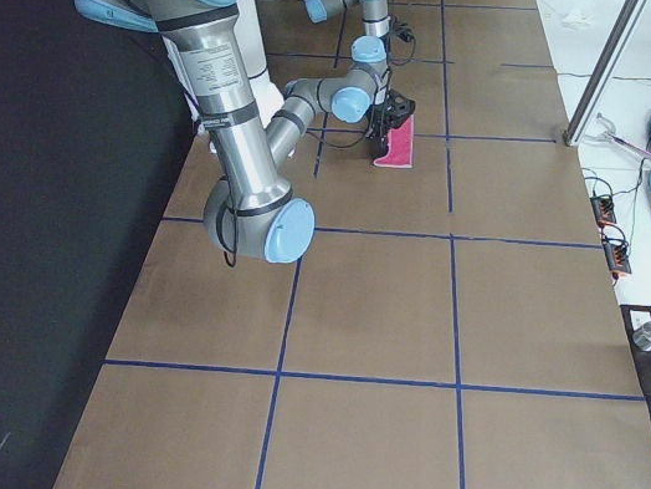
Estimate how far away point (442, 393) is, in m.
0.996
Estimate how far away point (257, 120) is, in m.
0.721
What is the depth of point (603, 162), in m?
1.545
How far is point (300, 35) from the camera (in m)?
1.784
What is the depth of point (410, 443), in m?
0.935
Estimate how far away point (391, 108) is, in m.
1.140
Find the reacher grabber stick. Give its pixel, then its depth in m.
(610, 135), 1.595 m
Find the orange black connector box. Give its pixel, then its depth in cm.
(603, 207), 137.4 cm
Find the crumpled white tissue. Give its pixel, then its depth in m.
(574, 20), 2.038 m
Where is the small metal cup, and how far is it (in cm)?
(649, 336), 107.9 cm
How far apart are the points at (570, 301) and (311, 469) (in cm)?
71.5
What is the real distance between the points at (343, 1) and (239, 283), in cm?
84.2
